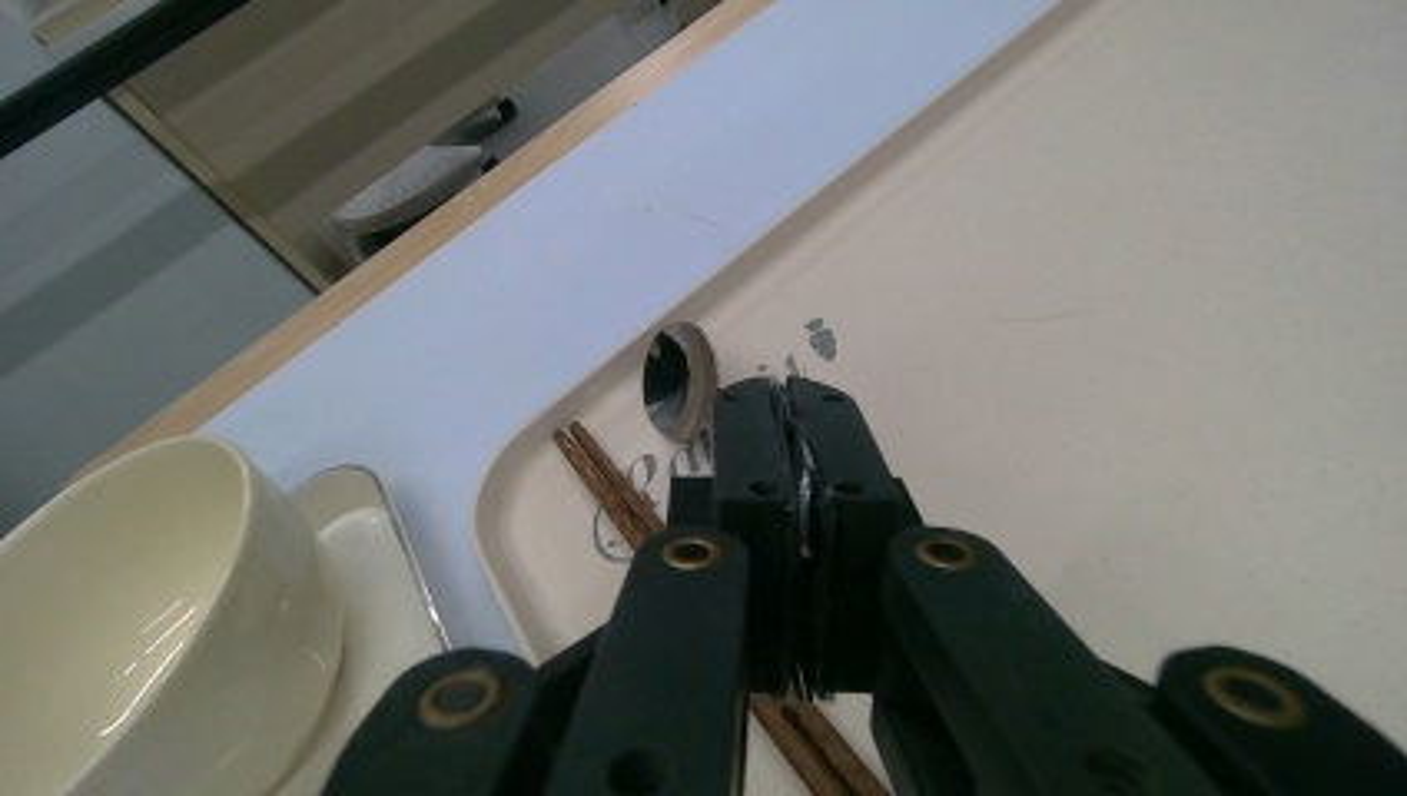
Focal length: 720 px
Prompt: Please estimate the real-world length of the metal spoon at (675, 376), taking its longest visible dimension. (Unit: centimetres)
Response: Best guess, 3.7 centimetres.

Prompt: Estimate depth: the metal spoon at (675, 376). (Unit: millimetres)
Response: Somewhere near 223 millimetres.

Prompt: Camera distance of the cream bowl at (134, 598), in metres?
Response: I'd say 0.233 metres.

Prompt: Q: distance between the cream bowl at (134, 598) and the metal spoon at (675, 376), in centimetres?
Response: Just about 19.2 centimetres.

